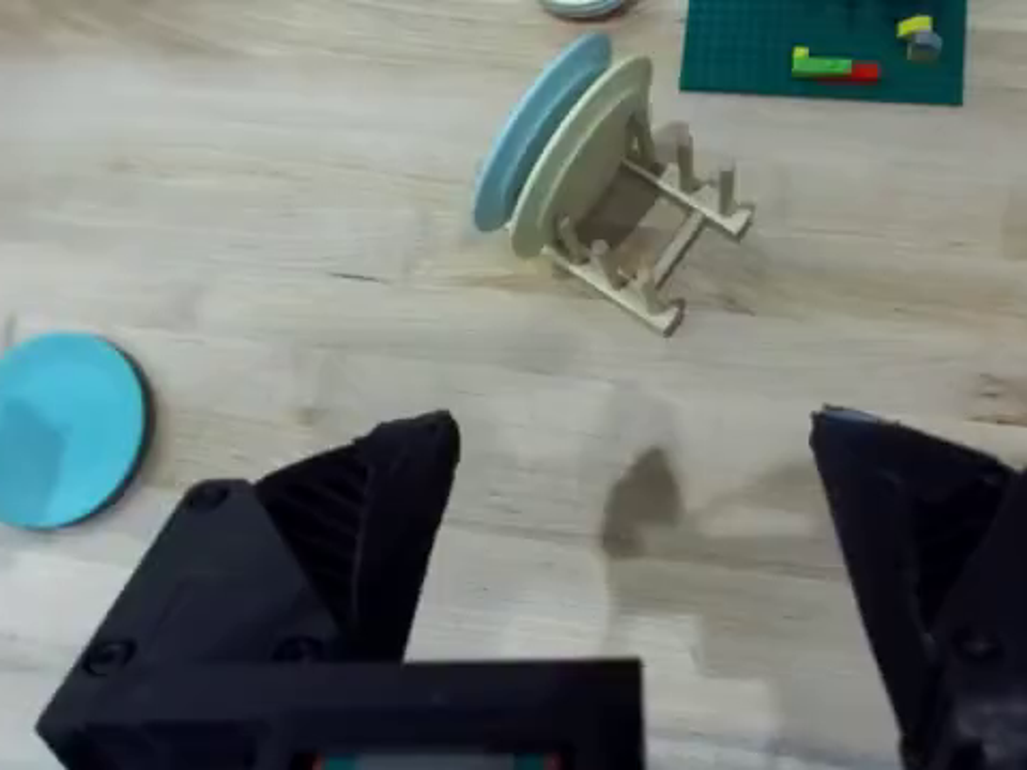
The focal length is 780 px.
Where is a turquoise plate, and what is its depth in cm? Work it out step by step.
Location: (56, 409)
Edge pixels: (53, 334), (53, 527)
Span in the image = 527 - 334 = 193 px
Actual span ≈ 11.5 cm
Depth = focal length × actual span / span in the image = 780 × 11.5 / 193 = 46.5 cm
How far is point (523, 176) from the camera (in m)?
0.364
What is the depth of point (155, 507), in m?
0.449
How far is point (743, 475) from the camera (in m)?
0.419
